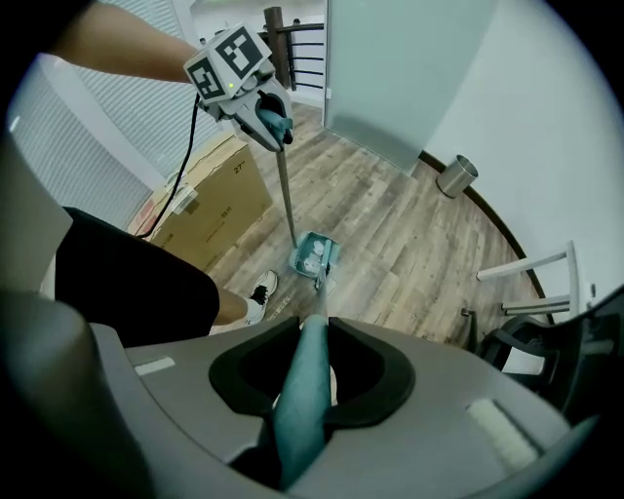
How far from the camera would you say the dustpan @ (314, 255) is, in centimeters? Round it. 81
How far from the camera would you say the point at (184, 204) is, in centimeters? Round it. 44
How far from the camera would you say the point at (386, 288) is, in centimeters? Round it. 76
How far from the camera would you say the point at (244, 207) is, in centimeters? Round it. 74
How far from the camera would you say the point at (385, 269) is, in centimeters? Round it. 79
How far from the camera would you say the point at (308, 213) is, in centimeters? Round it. 91
